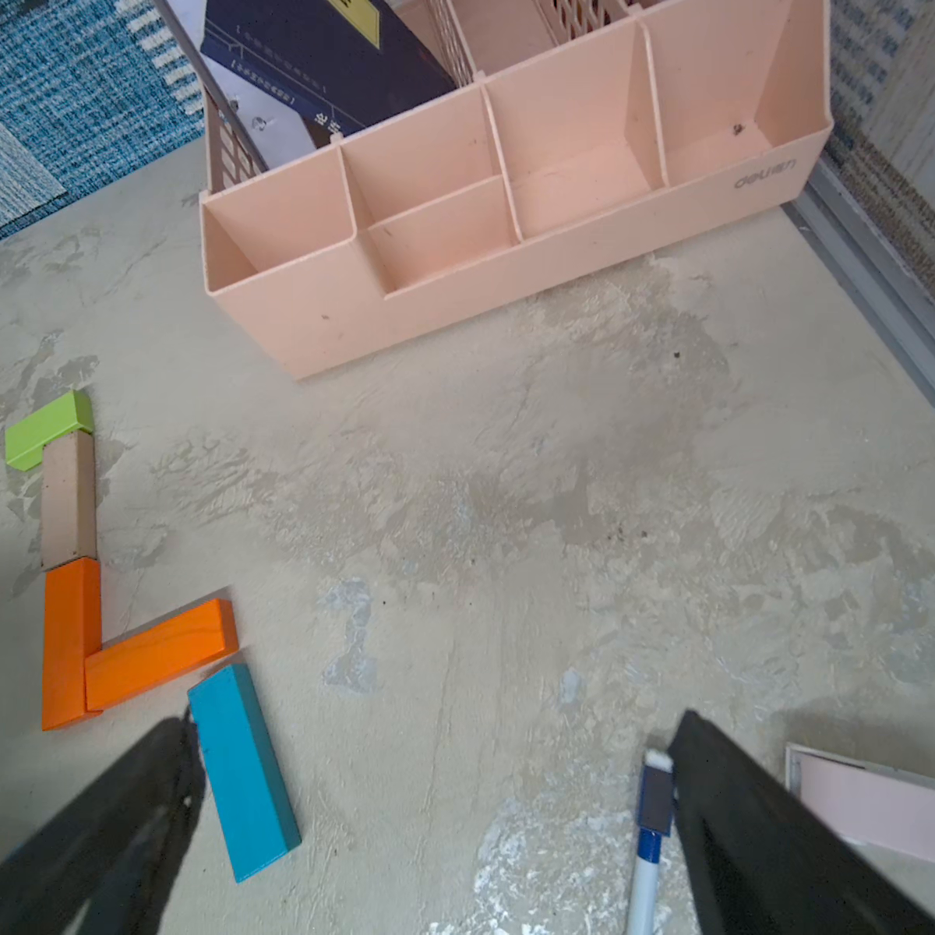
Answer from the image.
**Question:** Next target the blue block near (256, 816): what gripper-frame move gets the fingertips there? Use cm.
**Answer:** 8.7 cm left, 16.9 cm down and 9.4 cm forward

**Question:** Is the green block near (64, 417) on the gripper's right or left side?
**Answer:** left

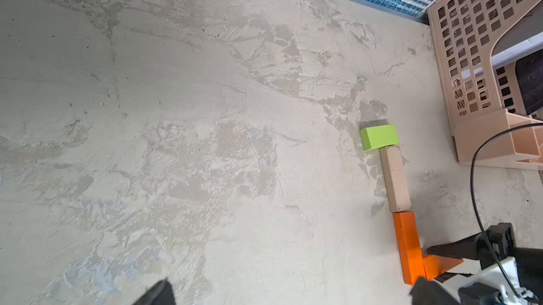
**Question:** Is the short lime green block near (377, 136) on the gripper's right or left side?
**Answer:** right

